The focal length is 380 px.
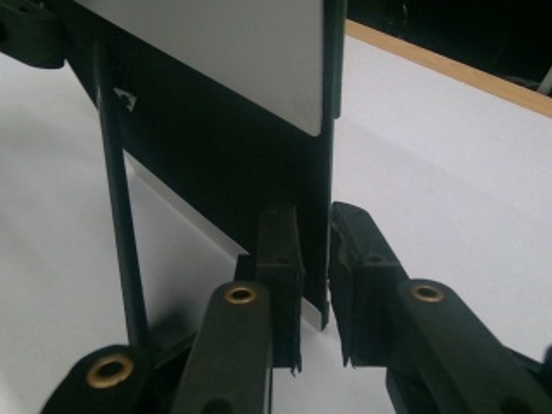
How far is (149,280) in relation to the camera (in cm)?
19.0

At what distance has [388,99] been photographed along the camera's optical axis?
332 millimetres

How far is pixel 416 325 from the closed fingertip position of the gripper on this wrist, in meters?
0.056

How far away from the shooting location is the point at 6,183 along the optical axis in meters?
0.231

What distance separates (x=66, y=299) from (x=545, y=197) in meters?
0.304

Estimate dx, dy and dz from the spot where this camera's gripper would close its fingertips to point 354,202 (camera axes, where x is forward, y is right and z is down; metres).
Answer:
(0.128, 0.040, -0.011)

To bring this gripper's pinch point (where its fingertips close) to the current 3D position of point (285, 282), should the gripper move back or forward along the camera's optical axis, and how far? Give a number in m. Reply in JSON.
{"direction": "back", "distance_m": 0.039}

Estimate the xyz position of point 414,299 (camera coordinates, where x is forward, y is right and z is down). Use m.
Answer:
(0.065, 0.024, 0.016)

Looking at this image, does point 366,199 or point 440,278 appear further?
point 366,199

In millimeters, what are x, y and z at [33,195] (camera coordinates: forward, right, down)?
(225, -146, -7)

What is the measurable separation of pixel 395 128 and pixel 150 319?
0.231m

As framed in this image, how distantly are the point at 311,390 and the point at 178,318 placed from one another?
69mm

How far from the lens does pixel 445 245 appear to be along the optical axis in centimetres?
22.0

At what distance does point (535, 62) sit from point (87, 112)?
171.2cm

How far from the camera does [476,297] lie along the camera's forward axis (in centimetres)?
19.6

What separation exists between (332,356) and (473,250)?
0.111 m

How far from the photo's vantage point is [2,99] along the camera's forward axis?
293 millimetres

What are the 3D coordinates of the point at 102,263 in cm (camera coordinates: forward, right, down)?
(19.6, -9.1, 2.9)

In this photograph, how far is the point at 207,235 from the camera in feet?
0.696

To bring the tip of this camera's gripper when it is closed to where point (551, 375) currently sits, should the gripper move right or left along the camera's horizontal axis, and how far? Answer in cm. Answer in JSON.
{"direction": "right", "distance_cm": 2.8}

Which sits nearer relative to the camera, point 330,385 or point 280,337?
point 280,337

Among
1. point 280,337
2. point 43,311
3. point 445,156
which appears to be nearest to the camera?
point 280,337

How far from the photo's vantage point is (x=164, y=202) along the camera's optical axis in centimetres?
22.8

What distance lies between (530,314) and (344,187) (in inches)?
4.93

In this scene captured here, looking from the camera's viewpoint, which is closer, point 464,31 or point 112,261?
point 112,261

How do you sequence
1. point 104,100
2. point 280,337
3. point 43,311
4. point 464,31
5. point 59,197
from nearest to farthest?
point 280,337 < point 104,100 < point 43,311 < point 59,197 < point 464,31

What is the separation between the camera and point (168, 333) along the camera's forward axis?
0.172 m
